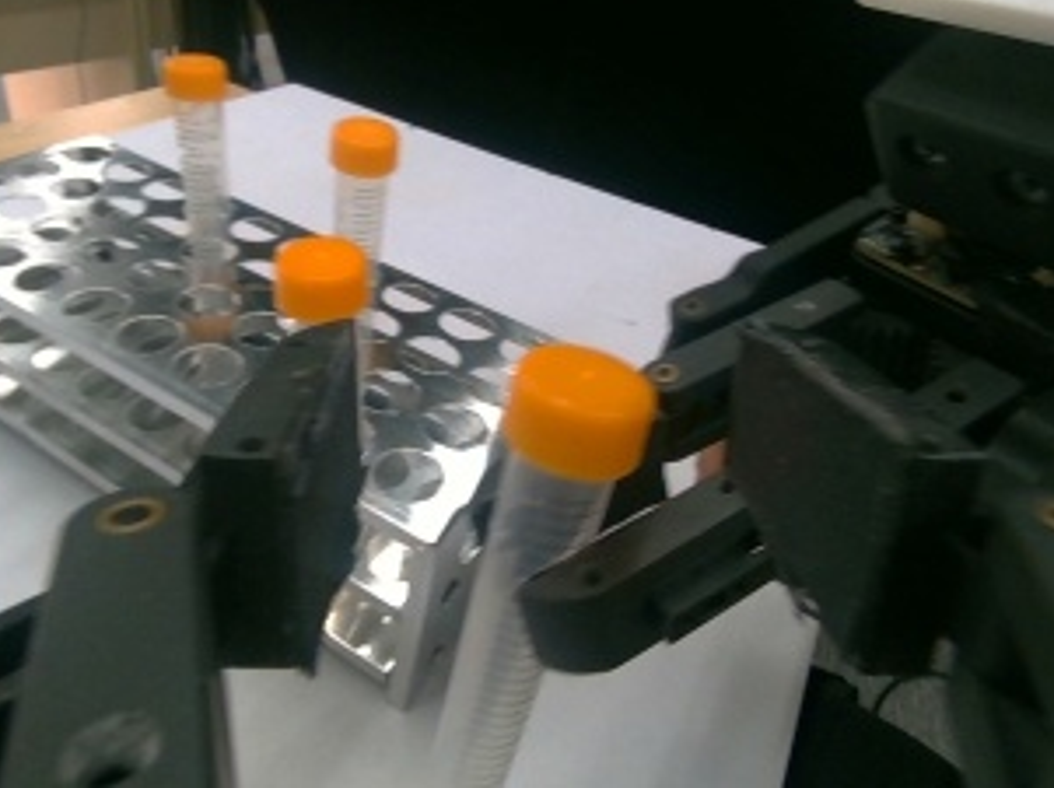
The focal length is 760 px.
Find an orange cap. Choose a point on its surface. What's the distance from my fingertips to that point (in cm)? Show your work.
Where the fingertips would meet: pixel (536, 381), depth ≈ 11.2 cm
Orange cap: pixel (579, 408), depth ≈ 10.3 cm
Ahead = object depth - fingertip depth = 10.3 - 11.2 = -0.9 cm
Right of the fingertips ≈ 0.5 cm
Down from the fingertips ≈ 0.3 cm
Distance = sqrt(ahead^2 + right^2 + down^2) = sqrt((-0.9)^2 + 0.5^2 + 0.3^2) = 1.1 cm
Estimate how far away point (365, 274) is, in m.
0.17
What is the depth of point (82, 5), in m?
1.53
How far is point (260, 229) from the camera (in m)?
0.28
